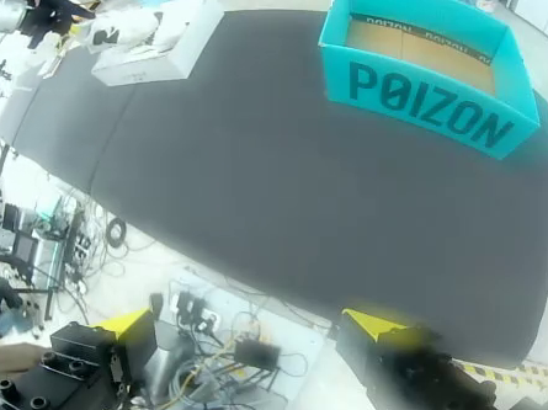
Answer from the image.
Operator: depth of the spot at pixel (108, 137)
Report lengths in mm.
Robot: About 645 mm.
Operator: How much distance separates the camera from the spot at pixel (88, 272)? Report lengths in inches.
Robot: It's about 58.9 in away.
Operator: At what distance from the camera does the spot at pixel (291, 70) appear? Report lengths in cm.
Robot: It's roughly 53.5 cm from the lens.
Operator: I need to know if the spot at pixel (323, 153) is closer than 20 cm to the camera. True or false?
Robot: false
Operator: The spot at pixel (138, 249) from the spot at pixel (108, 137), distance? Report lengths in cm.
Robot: Around 97.6 cm.
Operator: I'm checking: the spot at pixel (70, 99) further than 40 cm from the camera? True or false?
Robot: true
